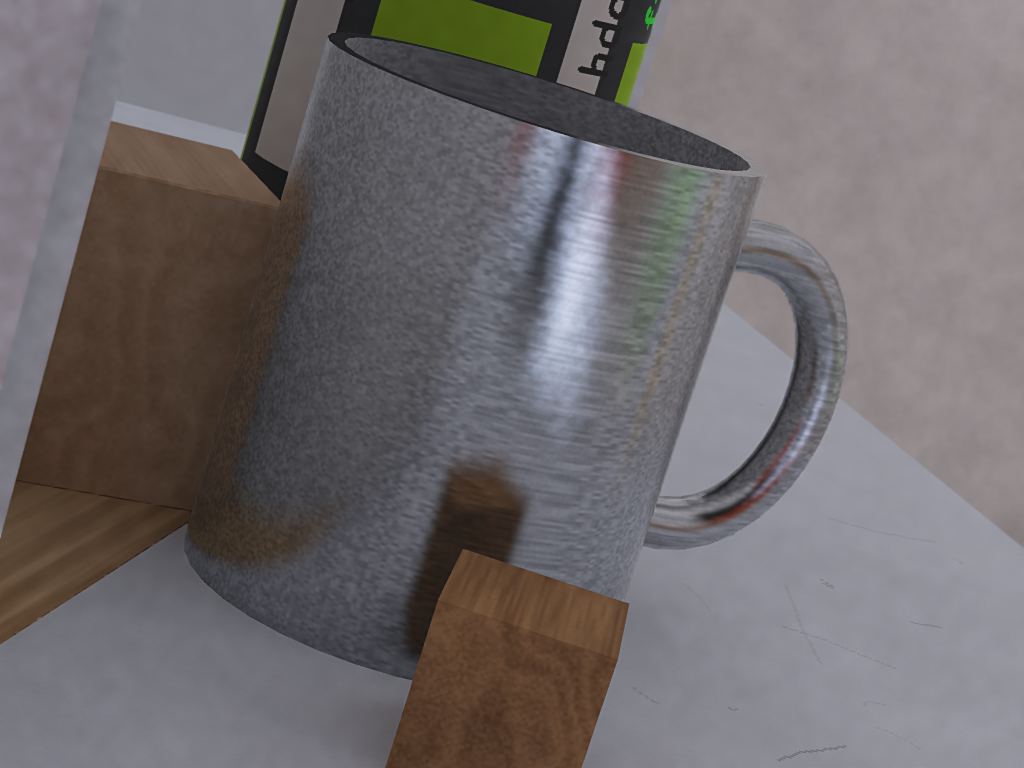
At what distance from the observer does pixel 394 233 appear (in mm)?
358

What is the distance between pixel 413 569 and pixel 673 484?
18.7 centimetres

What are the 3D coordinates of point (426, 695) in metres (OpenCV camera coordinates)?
(-0.012, 0.045, 0.330)

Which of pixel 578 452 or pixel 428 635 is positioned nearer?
pixel 428 635

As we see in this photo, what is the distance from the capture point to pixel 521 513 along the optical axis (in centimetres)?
36.6

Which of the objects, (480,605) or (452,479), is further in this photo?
(452,479)

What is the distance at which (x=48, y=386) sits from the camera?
0.400 m

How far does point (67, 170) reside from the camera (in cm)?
18.7

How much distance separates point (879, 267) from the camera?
3.363m

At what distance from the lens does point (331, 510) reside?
1.203 ft

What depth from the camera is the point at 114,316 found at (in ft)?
1.311

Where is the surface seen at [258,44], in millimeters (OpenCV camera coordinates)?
(-104, -140, 932)

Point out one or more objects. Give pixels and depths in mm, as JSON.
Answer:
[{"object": "block", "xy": [150, 320], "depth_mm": 402}]

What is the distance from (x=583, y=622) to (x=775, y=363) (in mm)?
404

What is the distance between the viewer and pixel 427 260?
35.6 centimetres

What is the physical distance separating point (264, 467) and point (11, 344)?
19.2 centimetres

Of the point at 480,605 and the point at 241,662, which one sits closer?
the point at 480,605

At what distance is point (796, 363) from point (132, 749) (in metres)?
0.162
